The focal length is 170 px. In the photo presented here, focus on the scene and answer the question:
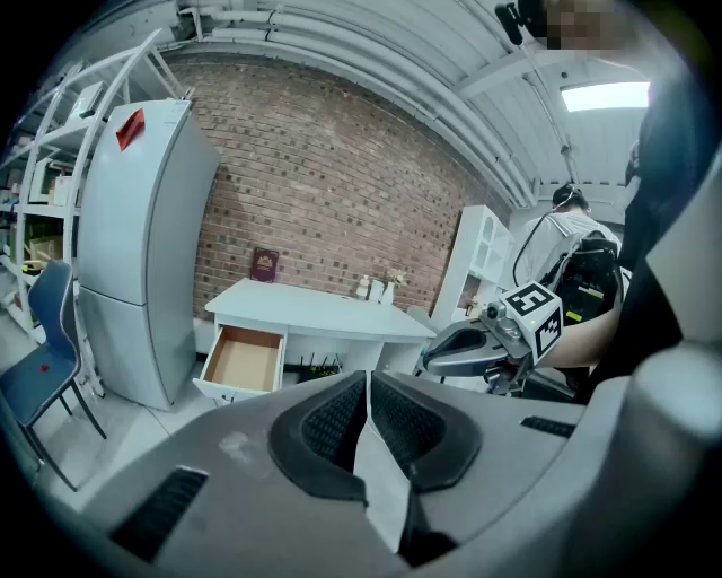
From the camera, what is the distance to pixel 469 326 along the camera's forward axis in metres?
0.228

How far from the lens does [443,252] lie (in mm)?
1697

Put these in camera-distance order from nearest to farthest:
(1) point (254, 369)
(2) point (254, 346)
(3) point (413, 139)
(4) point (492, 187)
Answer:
(1) point (254, 369) → (2) point (254, 346) → (3) point (413, 139) → (4) point (492, 187)

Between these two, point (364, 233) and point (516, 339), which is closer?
point (516, 339)

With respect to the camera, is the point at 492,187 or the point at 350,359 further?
the point at 492,187

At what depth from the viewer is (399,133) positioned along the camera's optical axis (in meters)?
1.189

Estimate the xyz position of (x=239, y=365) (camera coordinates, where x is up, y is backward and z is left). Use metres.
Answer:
(-0.344, -0.628, 0.552)

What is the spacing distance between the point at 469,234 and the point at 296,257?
160.6cm

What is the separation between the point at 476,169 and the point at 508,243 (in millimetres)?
1011

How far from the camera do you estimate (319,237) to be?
1.187 m

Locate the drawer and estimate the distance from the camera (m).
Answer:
(243, 358), 0.659 m

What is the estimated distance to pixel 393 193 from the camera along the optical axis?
4.311ft

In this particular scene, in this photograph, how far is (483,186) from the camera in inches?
69.15

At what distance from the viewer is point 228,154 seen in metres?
0.781

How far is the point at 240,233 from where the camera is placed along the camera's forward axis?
96.8 cm

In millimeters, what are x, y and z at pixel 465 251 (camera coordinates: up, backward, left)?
(369, -1528, -1011)

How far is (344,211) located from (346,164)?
371 millimetres

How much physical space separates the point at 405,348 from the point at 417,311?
0.522 meters
